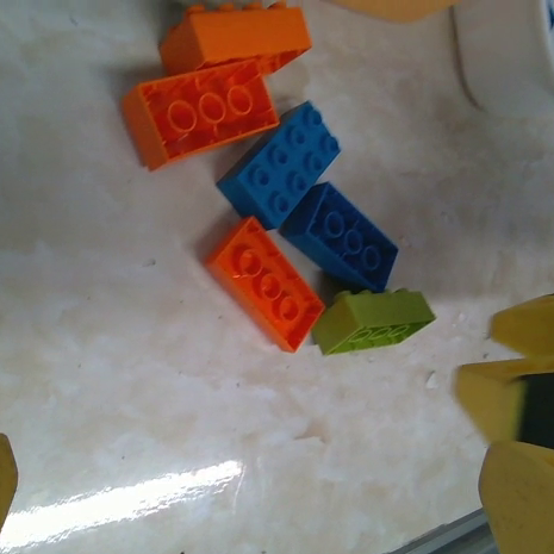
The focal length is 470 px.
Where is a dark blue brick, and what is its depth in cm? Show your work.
Position in the image: (285, 163)
Edge pixels: (259, 143), (308, 190)
Size in the image = sqrt((308 - 259)^2 + (190 - 143)^2) = 68 px
Actual size: about 3.2 cm
Depth = focal length * actual size / size in the image = 470 * 3.2 / 68 = 22.1 cm
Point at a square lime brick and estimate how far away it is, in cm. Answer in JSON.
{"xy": [365, 321], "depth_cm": 23.3}
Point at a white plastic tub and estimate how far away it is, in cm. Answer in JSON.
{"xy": [529, 66], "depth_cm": 30.4}
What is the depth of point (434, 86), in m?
0.331
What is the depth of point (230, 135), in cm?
21.0
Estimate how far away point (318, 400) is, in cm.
25.9
